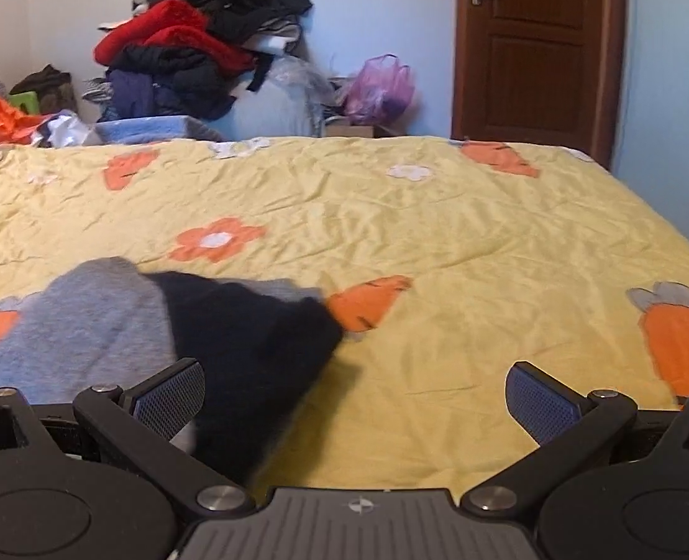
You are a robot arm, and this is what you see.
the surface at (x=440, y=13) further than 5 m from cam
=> Nope.
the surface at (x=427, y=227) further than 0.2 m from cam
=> Yep.
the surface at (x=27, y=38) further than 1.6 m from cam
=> Yep.
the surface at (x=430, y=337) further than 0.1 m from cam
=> Yep.
